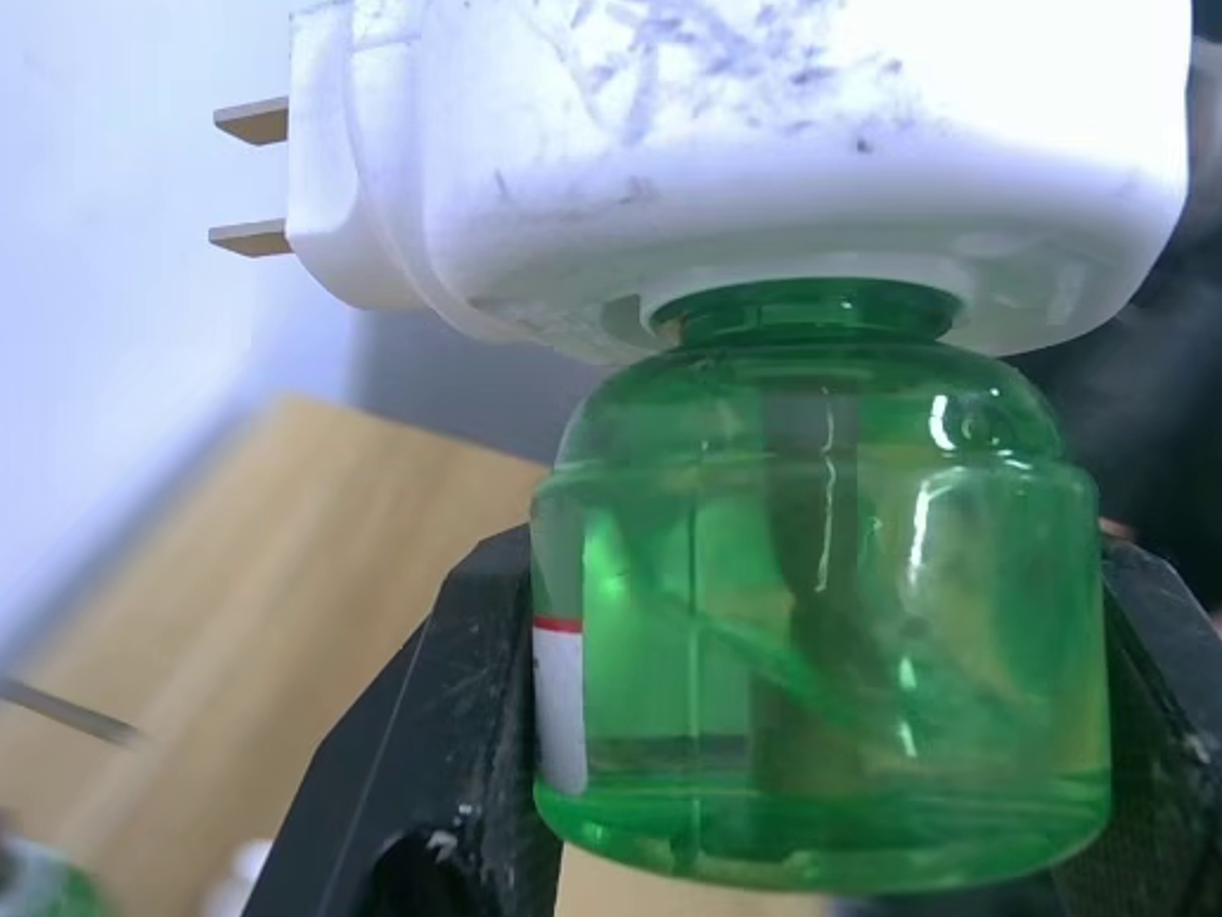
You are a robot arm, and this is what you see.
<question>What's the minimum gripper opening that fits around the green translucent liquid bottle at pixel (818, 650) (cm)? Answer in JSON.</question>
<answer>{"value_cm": 4.0}</answer>
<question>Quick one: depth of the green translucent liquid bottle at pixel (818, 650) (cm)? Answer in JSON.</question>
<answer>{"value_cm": 6.0}</answer>
